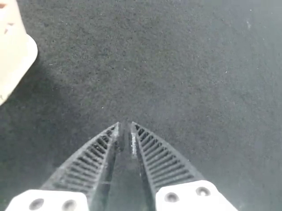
So is the basket at (13, 52) further from the camera than 3 inches, would you say? Return a boolean.
true
which is deeper point (55, 126) or point (163, 74)
point (163, 74)
Does point (35, 92) sit beyond the 10 inches mark from the camera? Return a boolean.
false
Do you think point (248, 188) or point (235, 44) is closer to the camera?
point (248, 188)
